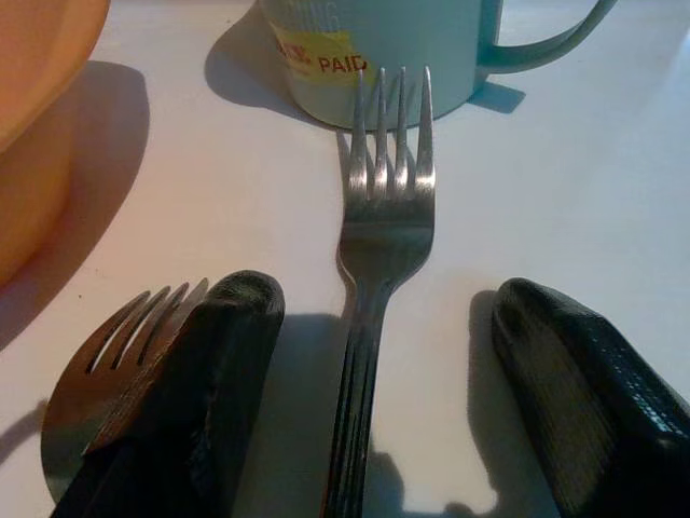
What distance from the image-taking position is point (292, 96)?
0.516 ft

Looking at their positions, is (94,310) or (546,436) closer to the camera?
(546,436)

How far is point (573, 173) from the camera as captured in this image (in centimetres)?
12.6

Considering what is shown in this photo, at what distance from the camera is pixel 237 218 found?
136mm

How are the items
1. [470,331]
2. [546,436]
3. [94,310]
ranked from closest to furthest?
[546,436] → [470,331] → [94,310]

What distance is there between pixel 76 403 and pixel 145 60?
158 mm

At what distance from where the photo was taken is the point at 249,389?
79mm

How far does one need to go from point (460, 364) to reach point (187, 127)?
0.435ft

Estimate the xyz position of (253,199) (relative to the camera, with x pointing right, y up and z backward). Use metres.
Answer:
(-0.030, 0.019, -0.140)

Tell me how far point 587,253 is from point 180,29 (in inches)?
7.69

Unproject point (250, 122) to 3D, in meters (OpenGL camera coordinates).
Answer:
(-0.036, 0.050, -0.161)

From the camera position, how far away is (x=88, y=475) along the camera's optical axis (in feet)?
0.187

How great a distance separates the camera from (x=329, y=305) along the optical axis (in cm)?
11.3

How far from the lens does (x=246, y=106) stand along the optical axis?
0.166m

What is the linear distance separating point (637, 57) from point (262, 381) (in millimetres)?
157

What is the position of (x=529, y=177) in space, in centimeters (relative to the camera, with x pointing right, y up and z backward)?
(5.2, 2.3, -12.7)

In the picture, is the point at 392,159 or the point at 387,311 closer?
the point at 387,311

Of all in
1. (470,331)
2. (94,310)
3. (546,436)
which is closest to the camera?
(546,436)

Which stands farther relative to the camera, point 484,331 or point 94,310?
point 94,310

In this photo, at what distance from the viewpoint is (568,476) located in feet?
0.233

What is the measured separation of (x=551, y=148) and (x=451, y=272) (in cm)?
5.4

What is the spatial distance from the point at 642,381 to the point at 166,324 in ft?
0.337

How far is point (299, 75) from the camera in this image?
0.139 meters
